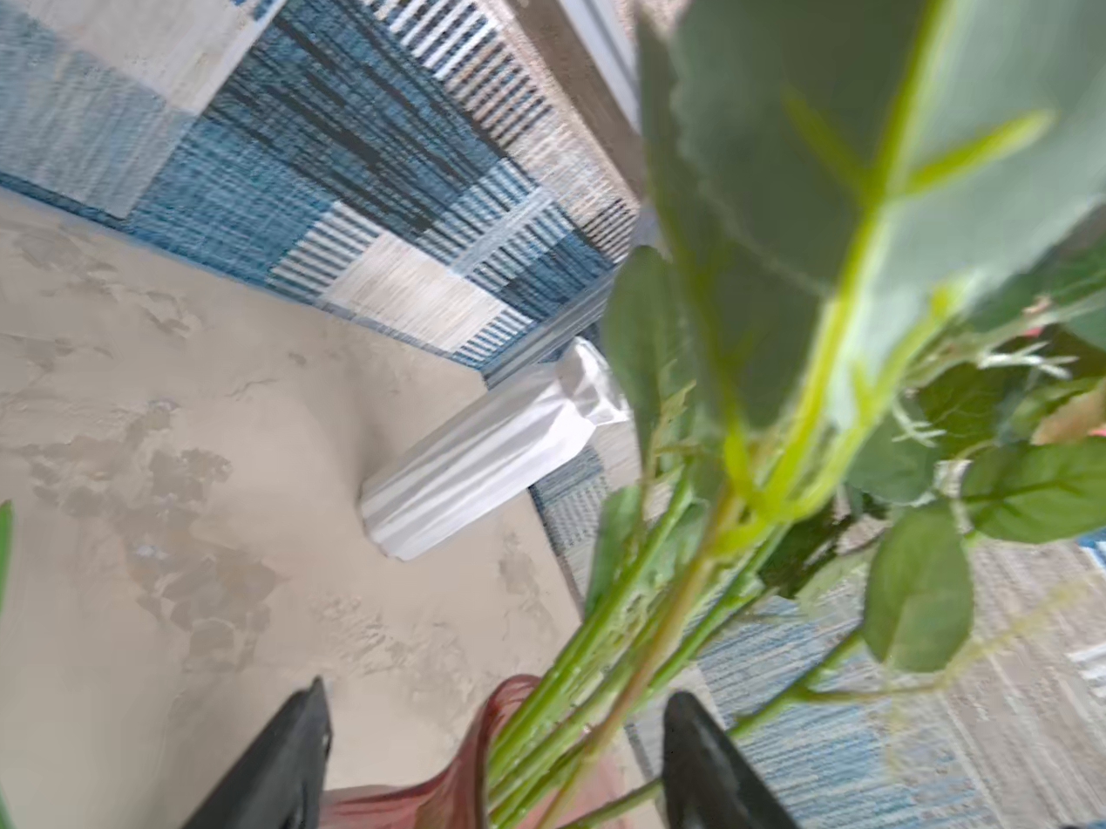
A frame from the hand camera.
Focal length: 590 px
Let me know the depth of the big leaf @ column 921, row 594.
Roughly 7.1 in

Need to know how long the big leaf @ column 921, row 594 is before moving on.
Roughly 2.0 in

